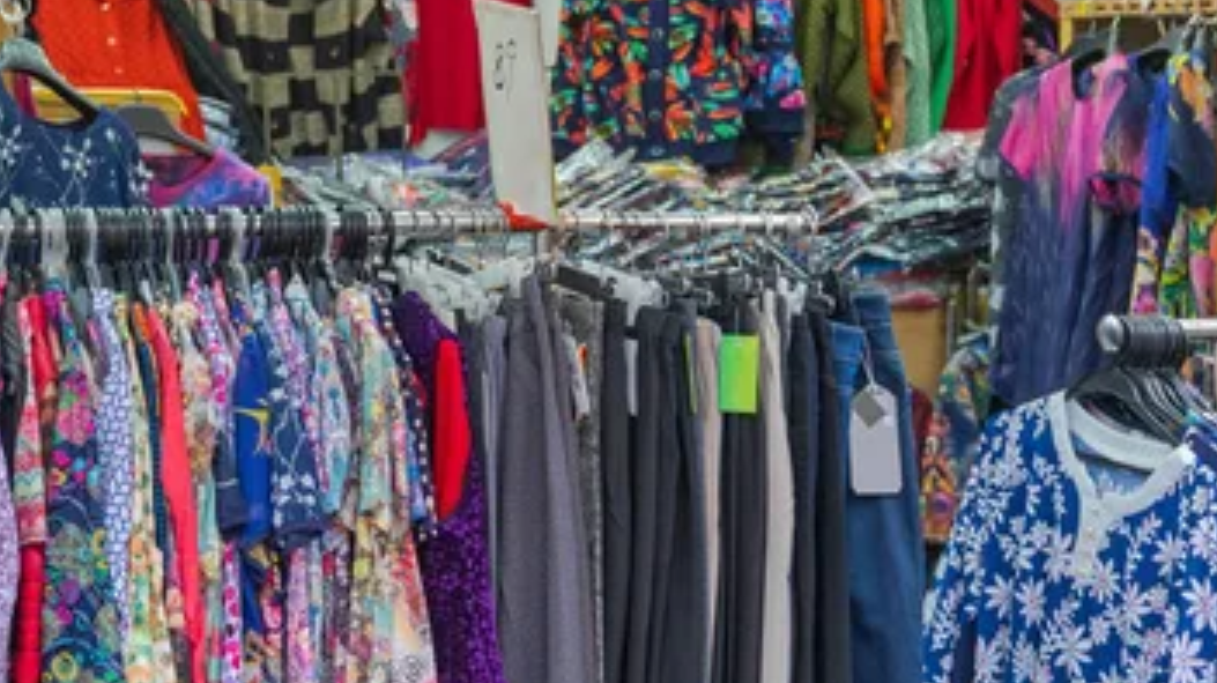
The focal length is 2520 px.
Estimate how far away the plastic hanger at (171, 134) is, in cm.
468.0
